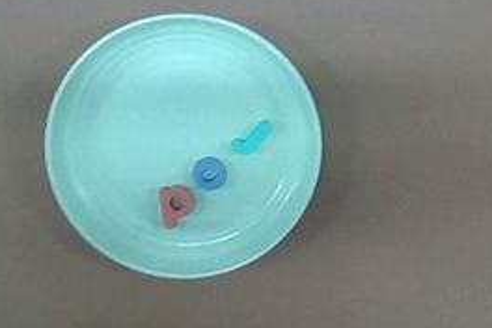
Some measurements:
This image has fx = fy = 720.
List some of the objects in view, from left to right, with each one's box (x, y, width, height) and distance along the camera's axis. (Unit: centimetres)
1. mint green plate: [45, 15, 277, 263]; 53.6 cm
2. red letter: [160, 184, 36, 45]; 54.5 cm

